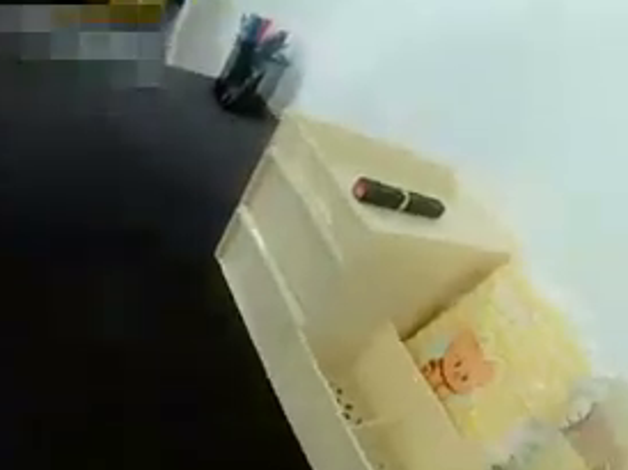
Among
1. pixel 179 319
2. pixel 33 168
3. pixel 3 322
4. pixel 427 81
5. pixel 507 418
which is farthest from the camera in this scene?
pixel 427 81

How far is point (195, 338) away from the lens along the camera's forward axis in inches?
13.63

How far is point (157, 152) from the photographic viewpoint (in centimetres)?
51.9

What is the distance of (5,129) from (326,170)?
1.132ft

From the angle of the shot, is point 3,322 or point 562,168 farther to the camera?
point 562,168

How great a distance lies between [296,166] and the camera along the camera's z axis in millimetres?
344

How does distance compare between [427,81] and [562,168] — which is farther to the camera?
[427,81]

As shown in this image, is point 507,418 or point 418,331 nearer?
point 507,418

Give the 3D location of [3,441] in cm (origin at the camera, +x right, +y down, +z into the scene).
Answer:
(-17.6, 10.4, 21.1)

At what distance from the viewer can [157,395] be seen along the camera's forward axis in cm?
29.0

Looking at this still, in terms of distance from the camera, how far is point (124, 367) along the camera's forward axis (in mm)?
294

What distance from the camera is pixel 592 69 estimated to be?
0.370 metres

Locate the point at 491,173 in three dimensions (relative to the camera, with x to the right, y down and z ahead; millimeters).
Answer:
(171, -64, 450)

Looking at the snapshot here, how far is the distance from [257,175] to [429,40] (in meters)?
0.297

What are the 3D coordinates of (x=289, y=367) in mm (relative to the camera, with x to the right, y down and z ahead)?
(-18, 92, 328)

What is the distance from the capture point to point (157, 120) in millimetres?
577

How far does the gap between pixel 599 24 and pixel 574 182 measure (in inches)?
6.24

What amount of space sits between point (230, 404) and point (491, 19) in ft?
1.489

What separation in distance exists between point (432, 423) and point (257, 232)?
193 millimetres

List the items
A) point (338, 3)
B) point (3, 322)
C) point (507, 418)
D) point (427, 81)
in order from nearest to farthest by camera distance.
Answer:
point (3, 322), point (507, 418), point (427, 81), point (338, 3)

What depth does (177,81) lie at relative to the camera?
2.318 feet

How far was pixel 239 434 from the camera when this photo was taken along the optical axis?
0.298 m
